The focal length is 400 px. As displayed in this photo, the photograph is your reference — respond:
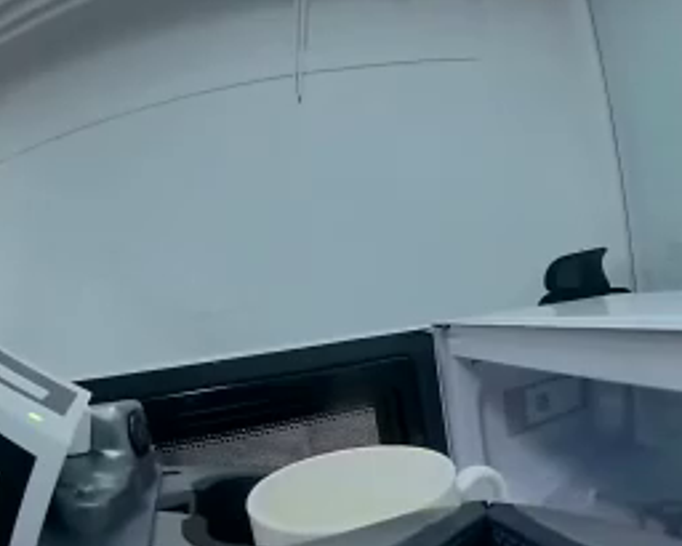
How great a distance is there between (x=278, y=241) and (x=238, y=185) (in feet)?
1.190

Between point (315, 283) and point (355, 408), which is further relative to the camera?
point (315, 283)

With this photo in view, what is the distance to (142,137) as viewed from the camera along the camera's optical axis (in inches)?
88.93

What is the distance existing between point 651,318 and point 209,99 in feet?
7.911

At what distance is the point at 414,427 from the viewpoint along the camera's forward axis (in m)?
0.368

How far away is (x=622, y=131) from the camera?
1.406 meters

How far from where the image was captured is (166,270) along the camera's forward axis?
212.7 centimetres

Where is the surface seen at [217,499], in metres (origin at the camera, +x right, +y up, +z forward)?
(-0.062, -0.100, 0.176)

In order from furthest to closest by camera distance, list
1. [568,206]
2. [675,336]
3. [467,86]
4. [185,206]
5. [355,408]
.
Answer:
[185,206] → [467,86] → [568,206] → [355,408] → [675,336]

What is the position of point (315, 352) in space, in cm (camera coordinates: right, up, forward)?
(-2.4, -6.9, 35.8)

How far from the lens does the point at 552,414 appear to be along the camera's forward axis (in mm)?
421

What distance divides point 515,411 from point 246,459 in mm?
287

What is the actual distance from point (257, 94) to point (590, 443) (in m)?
2.212

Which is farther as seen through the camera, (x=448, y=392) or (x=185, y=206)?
(x=185, y=206)

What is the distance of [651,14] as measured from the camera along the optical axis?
1060 mm

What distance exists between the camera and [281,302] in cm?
198.4

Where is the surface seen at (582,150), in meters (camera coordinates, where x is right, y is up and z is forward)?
(1.148, 0.651, 1.727)

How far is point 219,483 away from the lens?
183 millimetres

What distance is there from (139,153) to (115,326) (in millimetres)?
909

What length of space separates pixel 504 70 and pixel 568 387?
197.1 centimetres

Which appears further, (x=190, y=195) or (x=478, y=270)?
(x=190, y=195)

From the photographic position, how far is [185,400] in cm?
33.6

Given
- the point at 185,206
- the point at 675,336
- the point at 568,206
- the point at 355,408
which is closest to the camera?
the point at 675,336
